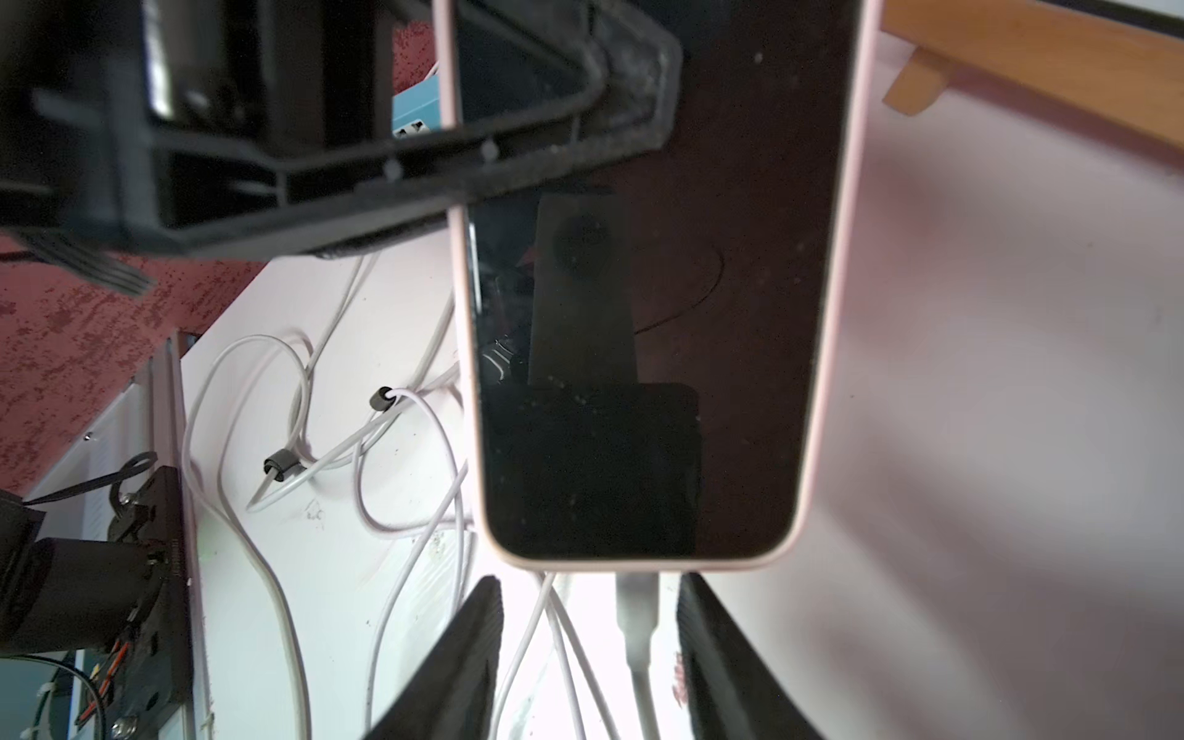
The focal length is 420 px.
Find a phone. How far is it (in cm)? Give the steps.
Position in the image: (651, 279)
Edge pixels: (453, 250), (839, 302)
Size in the image = sqrt((839 - 453)^2 + (302 - 250)^2) = 389 px
Real size ≈ 7.5 cm
Distance = focal length * real size / size in the image = 420 * 7.5 / 389 = 8.1 cm
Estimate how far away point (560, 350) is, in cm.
8.5
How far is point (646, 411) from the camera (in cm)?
8.7
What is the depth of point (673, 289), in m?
0.081
